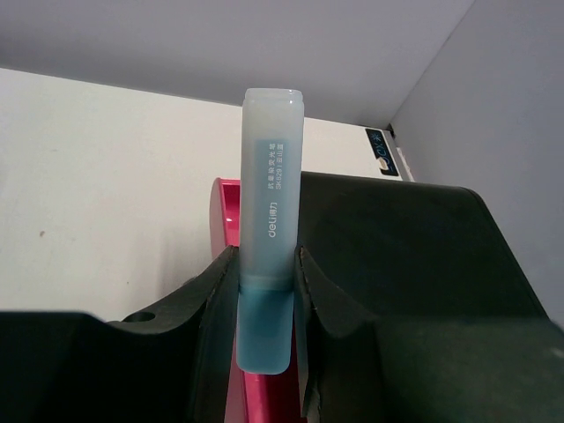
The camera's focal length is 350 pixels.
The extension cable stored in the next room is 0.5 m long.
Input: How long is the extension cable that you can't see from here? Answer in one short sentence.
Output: The extension cable is 0.5 m long.
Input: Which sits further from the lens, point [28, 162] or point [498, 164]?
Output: Point [498, 164].
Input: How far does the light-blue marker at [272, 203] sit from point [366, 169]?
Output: approx 46.4 cm
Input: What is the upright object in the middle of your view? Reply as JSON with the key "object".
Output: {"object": "light-blue marker"}
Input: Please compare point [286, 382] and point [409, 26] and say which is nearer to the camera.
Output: The closer one is point [286, 382].
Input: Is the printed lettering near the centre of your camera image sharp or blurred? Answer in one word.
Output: Sharp
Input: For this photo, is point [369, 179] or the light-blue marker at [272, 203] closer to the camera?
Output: Looks like the light-blue marker at [272, 203].
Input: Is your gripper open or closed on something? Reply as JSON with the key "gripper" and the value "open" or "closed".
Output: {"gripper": "closed"}
